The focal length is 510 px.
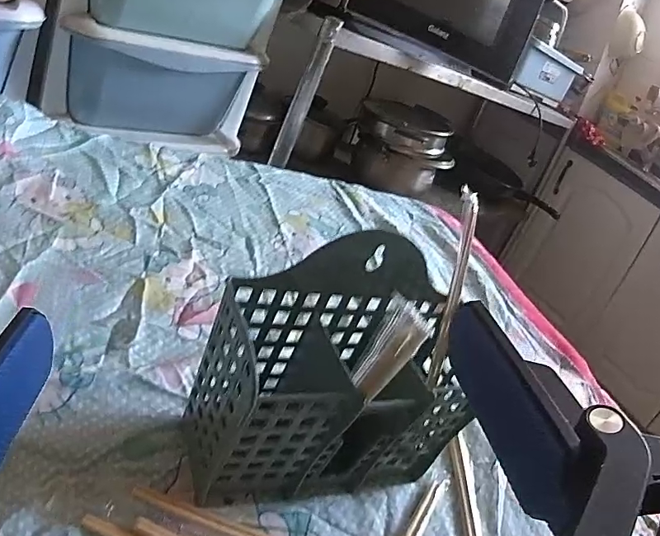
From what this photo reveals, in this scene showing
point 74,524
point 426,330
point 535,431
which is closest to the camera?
point 535,431

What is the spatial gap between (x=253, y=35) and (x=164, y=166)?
28.5 centimetres

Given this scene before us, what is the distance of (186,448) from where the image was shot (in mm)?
299

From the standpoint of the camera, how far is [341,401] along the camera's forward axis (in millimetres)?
251

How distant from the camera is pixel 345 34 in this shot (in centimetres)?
75.3

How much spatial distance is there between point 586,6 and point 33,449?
210.6 cm

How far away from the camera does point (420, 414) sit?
28.3 cm

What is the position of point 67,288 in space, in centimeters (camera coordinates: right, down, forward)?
(-20.0, 2.1, 35.7)

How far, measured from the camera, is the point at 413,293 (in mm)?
330

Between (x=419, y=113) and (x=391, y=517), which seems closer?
(x=391, y=517)

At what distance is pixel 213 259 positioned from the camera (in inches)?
18.64

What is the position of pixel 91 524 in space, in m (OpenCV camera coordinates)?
(-0.117, 0.142, 0.225)

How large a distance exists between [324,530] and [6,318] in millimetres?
256

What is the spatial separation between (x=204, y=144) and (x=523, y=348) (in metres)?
0.566

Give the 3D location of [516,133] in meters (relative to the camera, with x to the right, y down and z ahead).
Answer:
(0.677, -0.448, 1.681)

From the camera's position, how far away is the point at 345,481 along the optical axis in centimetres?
32.2

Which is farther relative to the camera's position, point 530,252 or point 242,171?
point 530,252

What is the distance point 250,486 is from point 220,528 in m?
0.034

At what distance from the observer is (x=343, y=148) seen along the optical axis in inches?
47.90

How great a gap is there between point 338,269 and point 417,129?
874mm

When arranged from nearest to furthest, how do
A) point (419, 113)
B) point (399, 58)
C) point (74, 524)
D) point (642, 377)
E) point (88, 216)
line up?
point (74, 524), point (88, 216), point (399, 58), point (419, 113), point (642, 377)

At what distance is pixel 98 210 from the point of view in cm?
45.1

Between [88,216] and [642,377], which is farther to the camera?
[642,377]
